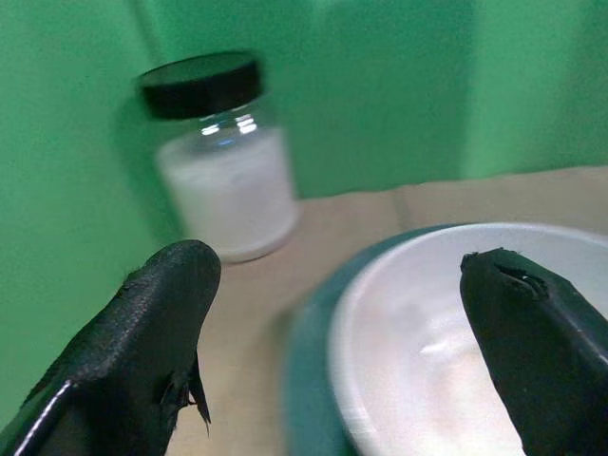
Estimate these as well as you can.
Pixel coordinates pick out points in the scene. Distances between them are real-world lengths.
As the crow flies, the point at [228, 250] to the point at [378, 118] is 18.4 cm.
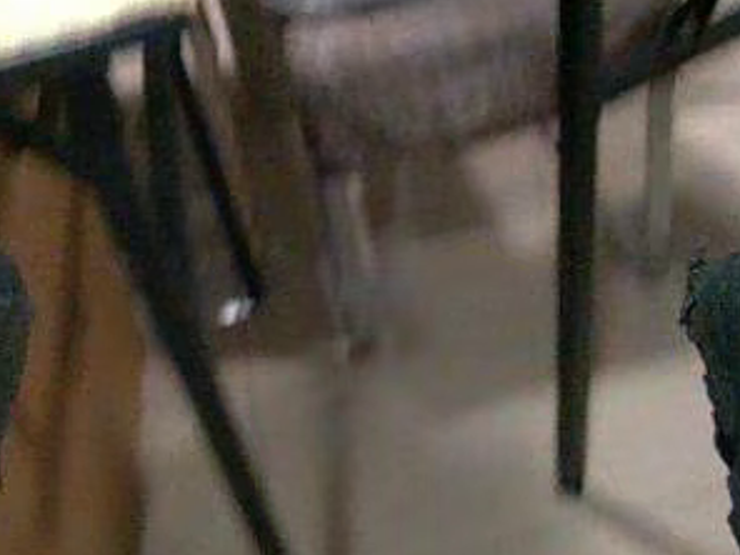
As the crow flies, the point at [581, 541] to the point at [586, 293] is 24.5 cm.
